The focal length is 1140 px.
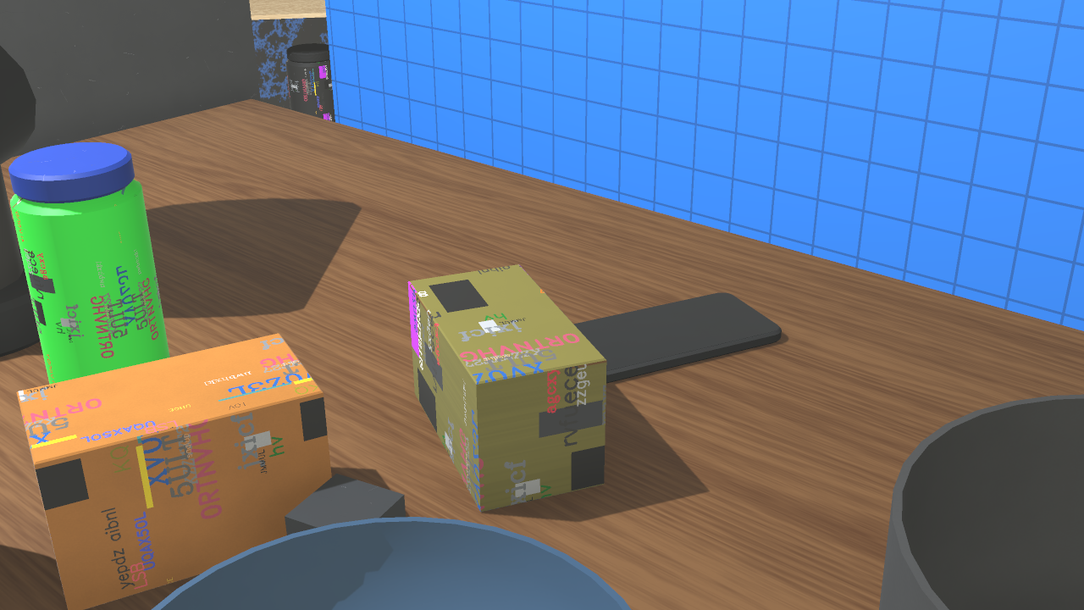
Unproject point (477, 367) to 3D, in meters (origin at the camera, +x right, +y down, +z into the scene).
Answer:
(-0.031, 0.030, 0.547)

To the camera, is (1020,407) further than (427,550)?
No

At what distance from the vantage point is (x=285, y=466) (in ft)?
1.712

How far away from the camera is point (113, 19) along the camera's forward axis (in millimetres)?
1127

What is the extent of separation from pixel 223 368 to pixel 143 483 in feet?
0.225

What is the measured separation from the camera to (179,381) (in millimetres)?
525

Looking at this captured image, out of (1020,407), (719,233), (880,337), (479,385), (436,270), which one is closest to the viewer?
(1020,407)

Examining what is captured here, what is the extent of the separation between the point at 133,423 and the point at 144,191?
0.557 m

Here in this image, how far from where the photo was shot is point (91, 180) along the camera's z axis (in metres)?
0.585

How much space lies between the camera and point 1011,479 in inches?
17.52

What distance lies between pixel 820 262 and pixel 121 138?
70.9cm

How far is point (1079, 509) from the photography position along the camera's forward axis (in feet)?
1.494

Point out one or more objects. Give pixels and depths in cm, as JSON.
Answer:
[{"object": "jar", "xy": [87, 258], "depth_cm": 59.6}]

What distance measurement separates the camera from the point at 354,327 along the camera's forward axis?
2.469 feet

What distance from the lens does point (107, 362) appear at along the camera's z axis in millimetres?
622

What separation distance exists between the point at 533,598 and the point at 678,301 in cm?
37.1

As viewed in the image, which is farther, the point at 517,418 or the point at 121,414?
the point at 517,418

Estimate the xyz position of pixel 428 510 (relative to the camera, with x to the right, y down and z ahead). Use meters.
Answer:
(-0.057, 0.102, 0.566)
